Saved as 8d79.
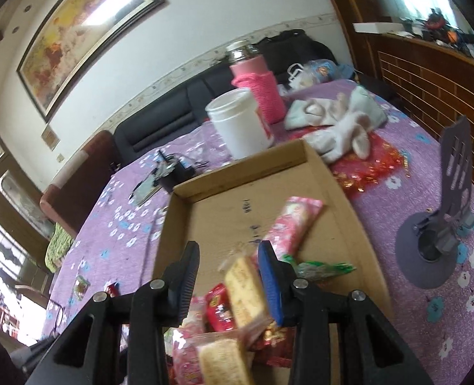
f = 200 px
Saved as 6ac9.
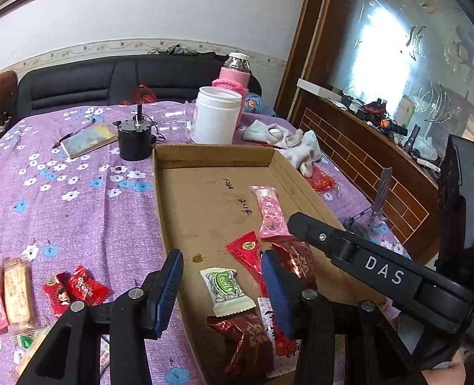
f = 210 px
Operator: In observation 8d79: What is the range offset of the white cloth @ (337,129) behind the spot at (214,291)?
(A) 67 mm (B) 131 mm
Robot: (A) 67 mm
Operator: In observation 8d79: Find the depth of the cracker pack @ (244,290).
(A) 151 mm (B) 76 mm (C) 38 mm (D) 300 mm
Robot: (A) 151 mm
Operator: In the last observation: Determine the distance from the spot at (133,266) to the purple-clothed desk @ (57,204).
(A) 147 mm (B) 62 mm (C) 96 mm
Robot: (A) 147 mm
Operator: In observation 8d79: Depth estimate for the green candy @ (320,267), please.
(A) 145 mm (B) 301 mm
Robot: (A) 145 mm
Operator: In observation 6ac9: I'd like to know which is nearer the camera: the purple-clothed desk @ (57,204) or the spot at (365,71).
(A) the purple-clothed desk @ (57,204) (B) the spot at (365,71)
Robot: (A) the purple-clothed desk @ (57,204)
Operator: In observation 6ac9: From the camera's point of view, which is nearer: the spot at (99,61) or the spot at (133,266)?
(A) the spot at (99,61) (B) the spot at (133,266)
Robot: (B) the spot at (133,266)
